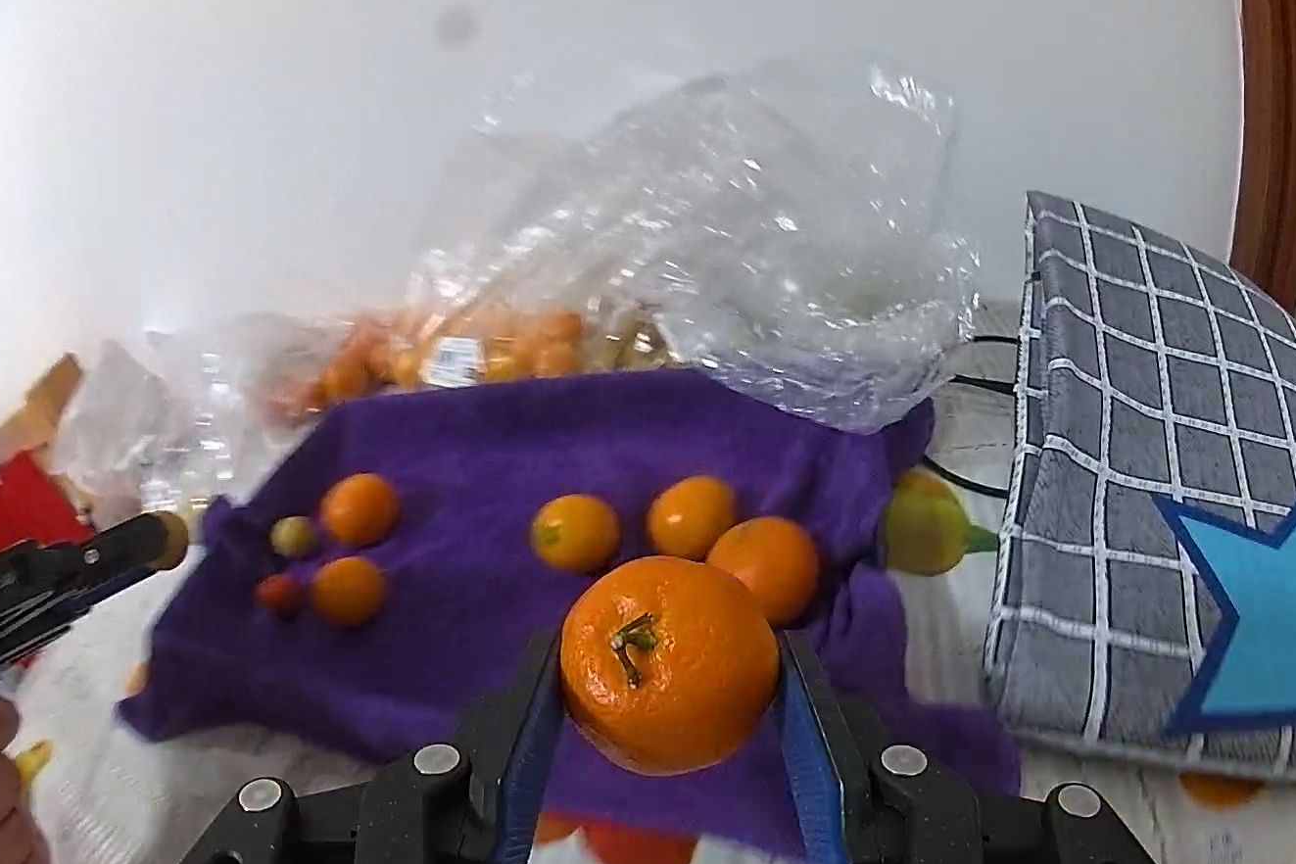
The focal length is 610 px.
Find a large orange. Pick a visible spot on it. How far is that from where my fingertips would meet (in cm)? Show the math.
Where the fingertips would meet: at (674, 659), depth: about 12.9 cm
Large orange: at (666, 645), depth: about 9.9 cm
Forward = object depth - fingertip depth = 9.9 - 12.9 = -3.0 cm
Right of the fingertips: about -0.2 cm
Down from the fingertips: about -1.1 cm
Distance = sqrt(forward^2 + right^2 + down^2) = sqrt((-3.0)^2 + (-0.2)^2 + (-1.1)^2) = 3.2 cm
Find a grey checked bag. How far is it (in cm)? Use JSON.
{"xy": [1161, 374], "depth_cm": 21.9}
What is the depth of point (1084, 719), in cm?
13.9
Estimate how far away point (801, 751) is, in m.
0.09
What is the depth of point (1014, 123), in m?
0.32
